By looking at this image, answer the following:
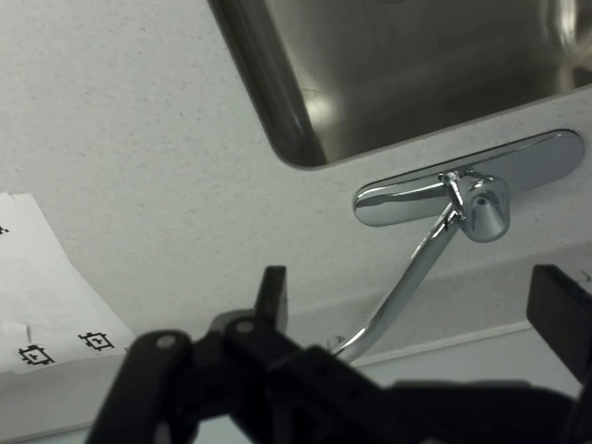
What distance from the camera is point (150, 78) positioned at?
0.445m

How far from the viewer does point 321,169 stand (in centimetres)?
50.2

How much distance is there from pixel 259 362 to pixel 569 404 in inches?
2.53

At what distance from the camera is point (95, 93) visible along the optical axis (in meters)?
0.455

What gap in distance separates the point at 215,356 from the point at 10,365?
0.739 m

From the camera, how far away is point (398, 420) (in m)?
0.075

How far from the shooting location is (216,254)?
22.65 inches

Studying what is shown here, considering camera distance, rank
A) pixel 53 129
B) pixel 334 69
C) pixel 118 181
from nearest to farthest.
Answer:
pixel 53 129 → pixel 118 181 → pixel 334 69

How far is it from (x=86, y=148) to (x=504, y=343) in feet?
1.658

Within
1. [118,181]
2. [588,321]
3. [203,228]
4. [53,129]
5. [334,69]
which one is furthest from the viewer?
[334,69]

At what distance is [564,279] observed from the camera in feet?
0.450

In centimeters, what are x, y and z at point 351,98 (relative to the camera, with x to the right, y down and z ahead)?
(7.5, -16.6, 60.6)

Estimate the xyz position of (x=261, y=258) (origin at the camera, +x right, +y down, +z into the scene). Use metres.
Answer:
(-0.044, 0.047, 0.579)

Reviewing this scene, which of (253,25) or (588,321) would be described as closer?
(588,321)

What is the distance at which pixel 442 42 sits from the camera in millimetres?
567

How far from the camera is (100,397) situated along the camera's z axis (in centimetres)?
63.8

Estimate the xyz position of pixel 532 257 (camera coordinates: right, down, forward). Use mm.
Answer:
(303, 46, 566)

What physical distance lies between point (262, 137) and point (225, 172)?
0.200 ft

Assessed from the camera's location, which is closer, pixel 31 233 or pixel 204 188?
pixel 204 188

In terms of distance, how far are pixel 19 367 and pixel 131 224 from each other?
0.347m

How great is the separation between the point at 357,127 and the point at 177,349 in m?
0.543

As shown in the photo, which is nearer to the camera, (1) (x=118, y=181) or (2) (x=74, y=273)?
(1) (x=118, y=181)

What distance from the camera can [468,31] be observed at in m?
0.558
